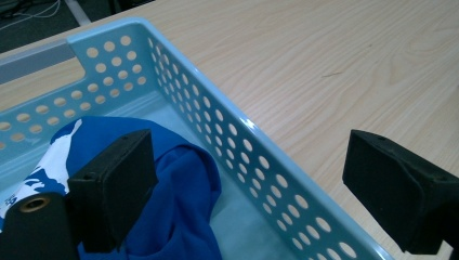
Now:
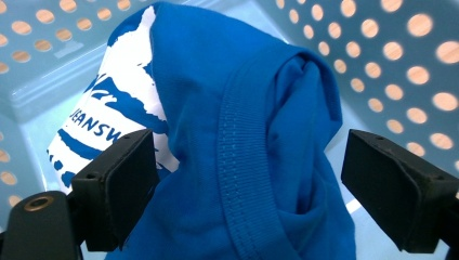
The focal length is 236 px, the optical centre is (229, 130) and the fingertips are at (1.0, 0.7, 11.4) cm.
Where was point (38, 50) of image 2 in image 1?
out of view
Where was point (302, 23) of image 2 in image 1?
[203, 122]
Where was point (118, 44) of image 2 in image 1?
[55, 144]
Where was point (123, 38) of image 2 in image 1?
[60, 140]
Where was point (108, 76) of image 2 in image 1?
[42, 168]
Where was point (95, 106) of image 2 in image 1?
[26, 191]
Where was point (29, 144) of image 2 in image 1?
out of view
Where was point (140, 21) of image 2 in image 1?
[73, 128]
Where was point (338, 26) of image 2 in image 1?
[219, 126]
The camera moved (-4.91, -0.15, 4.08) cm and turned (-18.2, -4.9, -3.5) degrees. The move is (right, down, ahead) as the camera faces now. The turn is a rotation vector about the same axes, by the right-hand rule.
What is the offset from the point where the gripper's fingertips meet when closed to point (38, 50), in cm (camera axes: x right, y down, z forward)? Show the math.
Same point in image 1: out of view, so can't triangulate
Depth by eye ≈ 15.5 cm
Right of the camera ≈ -12.7 cm
Down from the camera ≈ -5.3 cm
Offset = (right, down, depth) − fingertips = (-12.7, -5.3, 15.5) − (1.0, 0.7, 11.4) = (-13.7, -6.0, 4.1) cm
Is that point where the fingertips would close? no
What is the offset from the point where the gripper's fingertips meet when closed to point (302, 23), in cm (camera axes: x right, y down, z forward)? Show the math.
Same point in image 1: (203, 122)
Lens distortion: small
Corrected for the turn = (203, 122) rotated by (18.2, 4.9, 3.5) degrees = (225, 43)
Shift in x = 225 − 302 = -77 px
Pixels from centre = 225 − 229 = -4 px
Depth = (focal length × move right − pixels from centre × move ahead) / shift = (236 × (-4.91) − (-4) × 4.08) / (-77) = (-1158.76 − (-16.32)) / (-77) = -1142.44 / (-77) = 14.8 cm
Right of the camera = (x − centre x) × depth / focal length = (302 − 229) × 14.8 / 236 = 4.6 cm
Down from the camera = (y − centre y) × depth / focal length = (23 − 130) × 14.8 / 236 = -6.7 cm
Offset = (right, down, depth) − fingertips = (4.6, -6.7, 14.8) − (1.0, 0.7, 11.4) = (3.6, -7.4, 3.4) cm
Is that point where the fingertips would close? no
